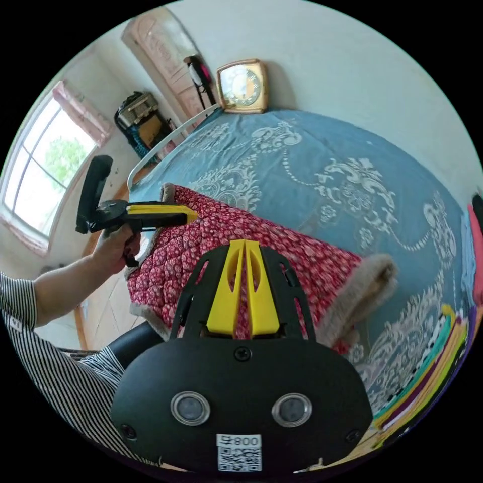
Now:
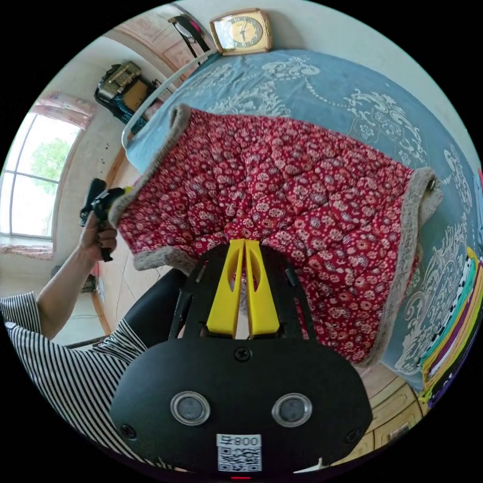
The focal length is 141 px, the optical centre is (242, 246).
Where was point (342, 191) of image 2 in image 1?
hidden
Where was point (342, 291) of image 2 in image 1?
hidden
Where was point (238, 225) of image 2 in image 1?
hidden
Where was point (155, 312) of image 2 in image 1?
[133, 347]
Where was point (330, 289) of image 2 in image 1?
hidden
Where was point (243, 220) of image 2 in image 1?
hidden
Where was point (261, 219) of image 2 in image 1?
hidden
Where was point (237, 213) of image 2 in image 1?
hidden
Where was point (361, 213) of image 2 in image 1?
hidden
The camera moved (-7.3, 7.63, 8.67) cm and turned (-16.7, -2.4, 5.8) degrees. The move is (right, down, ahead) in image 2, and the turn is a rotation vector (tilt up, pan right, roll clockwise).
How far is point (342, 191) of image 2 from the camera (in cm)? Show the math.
Same point in image 1: hidden, so can't triangulate
Depth by eye ~ 14.7 cm
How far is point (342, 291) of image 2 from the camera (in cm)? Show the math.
Same point in image 1: hidden, so can't triangulate
Depth by eye ~ 13.9 cm
